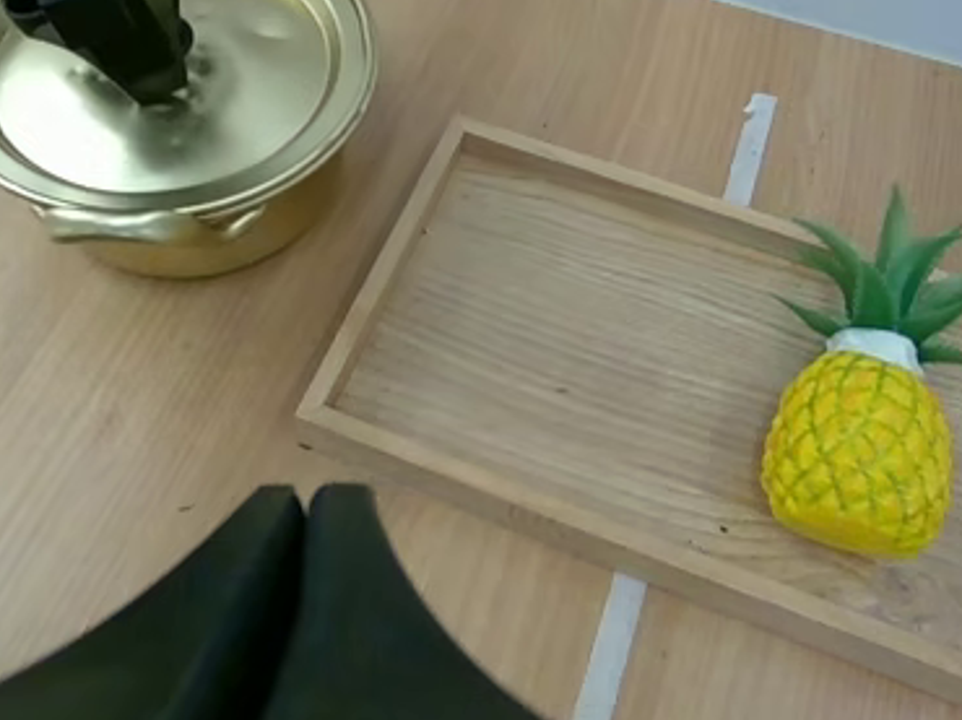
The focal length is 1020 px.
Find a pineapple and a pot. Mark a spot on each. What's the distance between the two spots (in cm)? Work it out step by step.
Pineapple: at (854, 474), depth: about 32.1 cm
Pot: at (196, 183), depth: about 36.7 cm
Difference in the image plane: about 23.9 cm
Depth difference = 36.7 - 32.1 = 4.6 cm
Straight-line distance = sqrt(difference in the image plane^2 + depth difference^2) = sqrt(23.9^2 + 4.6^2) = 24.3 cm
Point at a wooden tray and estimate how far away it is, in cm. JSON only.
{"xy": [565, 352], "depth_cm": 40.5}
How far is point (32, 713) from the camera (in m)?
0.062
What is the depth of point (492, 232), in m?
0.437
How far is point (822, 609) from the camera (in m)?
0.333
